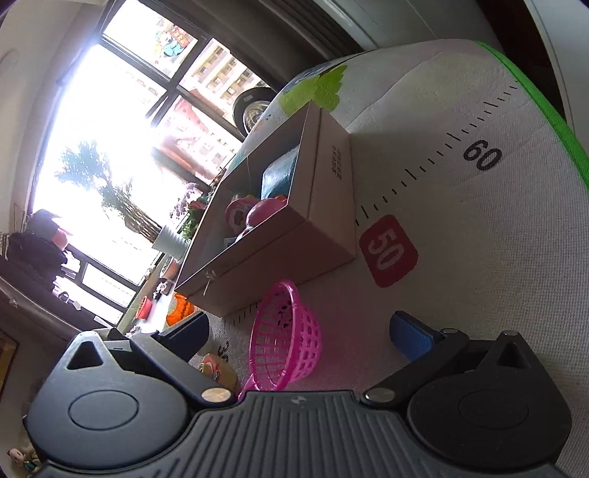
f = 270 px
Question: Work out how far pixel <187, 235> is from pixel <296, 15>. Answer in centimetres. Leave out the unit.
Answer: 253.1

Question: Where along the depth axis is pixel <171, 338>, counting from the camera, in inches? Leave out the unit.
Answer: 3.6

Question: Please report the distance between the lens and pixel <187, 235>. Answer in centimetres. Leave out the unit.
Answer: 277.6

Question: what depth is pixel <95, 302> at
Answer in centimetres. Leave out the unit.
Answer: 356.0

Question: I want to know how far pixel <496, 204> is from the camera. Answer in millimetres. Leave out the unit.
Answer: 132

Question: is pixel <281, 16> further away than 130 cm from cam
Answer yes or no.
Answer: no

